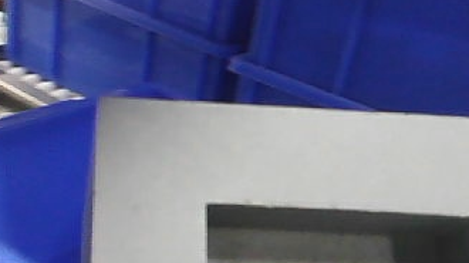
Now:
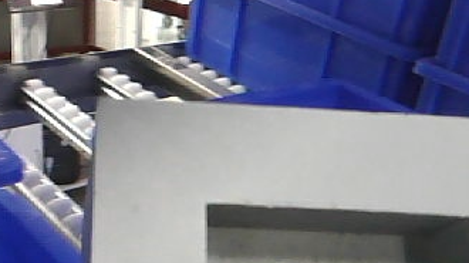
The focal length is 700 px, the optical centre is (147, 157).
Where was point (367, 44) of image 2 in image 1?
[184, 42]
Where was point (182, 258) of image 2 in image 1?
moved
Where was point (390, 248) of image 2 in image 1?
moved
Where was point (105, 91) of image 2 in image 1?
out of view
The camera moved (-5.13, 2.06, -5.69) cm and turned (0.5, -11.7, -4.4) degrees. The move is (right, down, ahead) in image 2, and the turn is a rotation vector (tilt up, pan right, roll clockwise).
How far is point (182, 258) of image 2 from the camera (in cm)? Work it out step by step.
Same point in image 1: it moved, so can't triangulate
Depth ≈ 12.4 cm
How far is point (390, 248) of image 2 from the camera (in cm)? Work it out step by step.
Same point in image 1: it moved, so can't triangulate
Depth ≈ 13.9 cm
